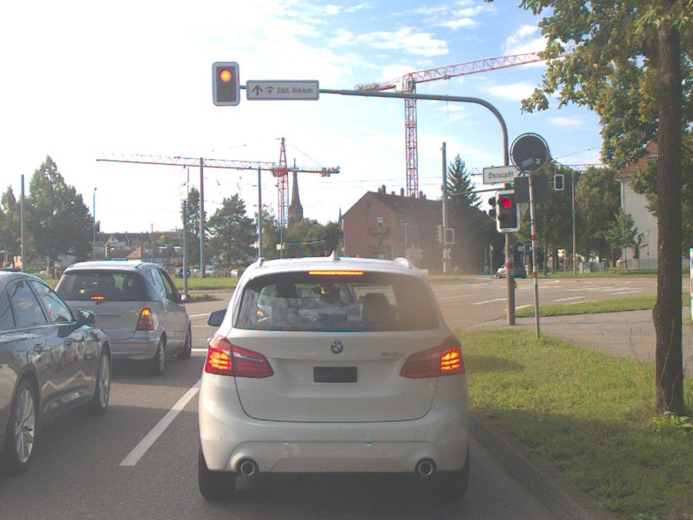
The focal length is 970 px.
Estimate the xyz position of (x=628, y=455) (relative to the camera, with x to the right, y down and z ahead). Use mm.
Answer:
(1991, 1317, 6894)

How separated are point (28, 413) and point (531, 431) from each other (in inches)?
157

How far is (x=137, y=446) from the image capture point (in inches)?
327

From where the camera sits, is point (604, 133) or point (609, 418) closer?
point (609, 418)

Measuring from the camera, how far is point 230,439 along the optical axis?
228 inches

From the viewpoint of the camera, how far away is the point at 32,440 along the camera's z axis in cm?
730

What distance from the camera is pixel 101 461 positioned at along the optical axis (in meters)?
7.56

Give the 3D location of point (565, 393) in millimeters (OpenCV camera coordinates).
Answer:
(2246, 1308, 10022)

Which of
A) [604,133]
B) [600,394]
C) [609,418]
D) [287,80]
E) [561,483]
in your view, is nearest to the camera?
[561,483]

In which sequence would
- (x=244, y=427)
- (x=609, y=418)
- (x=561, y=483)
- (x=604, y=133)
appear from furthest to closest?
(x=604, y=133)
(x=609, y=418)
(x=561, y=483)
(x=244, y=427)

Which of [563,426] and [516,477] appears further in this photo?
[563,426]

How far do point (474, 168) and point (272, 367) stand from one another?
18.9 m

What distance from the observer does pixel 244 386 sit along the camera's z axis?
19.1 ft

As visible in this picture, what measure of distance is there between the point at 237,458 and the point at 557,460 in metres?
2.48

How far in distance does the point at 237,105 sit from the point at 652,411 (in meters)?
16.4

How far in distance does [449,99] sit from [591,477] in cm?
1839

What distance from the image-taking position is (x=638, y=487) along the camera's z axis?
5.93 m

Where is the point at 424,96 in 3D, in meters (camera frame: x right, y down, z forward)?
(1.90, -3.82, 23.85)

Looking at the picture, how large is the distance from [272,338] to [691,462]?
3.05 metres

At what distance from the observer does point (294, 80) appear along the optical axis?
2365cm

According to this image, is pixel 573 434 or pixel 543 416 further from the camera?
pixel 543 416

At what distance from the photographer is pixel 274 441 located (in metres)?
5.73

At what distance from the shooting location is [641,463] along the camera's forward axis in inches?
262
